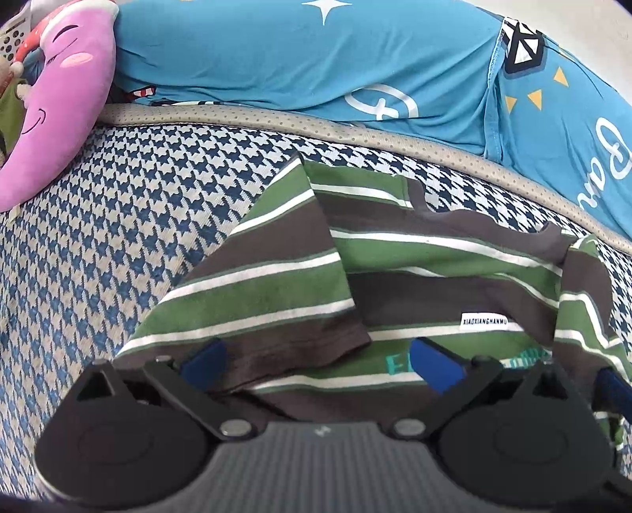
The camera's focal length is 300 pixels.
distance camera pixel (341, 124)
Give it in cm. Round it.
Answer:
29 centimetres
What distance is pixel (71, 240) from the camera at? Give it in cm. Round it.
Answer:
20 centimetres
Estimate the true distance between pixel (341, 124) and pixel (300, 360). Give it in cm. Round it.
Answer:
25 centimetres
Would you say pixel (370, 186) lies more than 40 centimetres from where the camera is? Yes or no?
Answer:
No
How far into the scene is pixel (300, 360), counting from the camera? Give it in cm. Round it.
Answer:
16 centimetres
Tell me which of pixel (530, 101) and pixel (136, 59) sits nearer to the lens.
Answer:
Pixel (530, 101)
